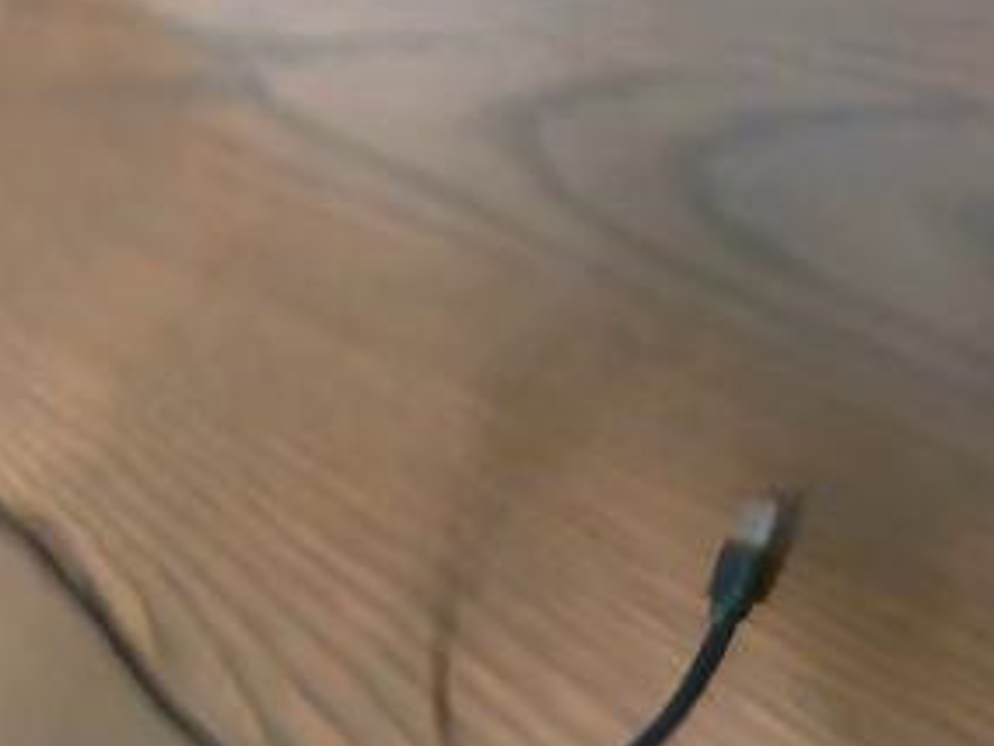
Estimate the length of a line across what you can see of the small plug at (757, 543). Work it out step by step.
Physical span ≈ 3.9 cm
Opposite edges: (726, 615), (780, 493)
Span in pixels = sqrt((780 - 726)^2 + (615 - 493)^2) = 133 px
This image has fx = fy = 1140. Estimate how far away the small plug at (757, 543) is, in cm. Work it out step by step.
Distance = focal length * physical span / span in pixels = 1140 * 3.9 / 133 = 33.4 cm
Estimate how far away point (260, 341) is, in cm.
47.7
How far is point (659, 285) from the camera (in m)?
0.383
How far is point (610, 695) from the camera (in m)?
0.328
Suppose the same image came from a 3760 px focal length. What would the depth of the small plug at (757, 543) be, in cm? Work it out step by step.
Distance = focal length * physical span / span in pixels = 3760 * 3.9 / 133 = 110.3 cm
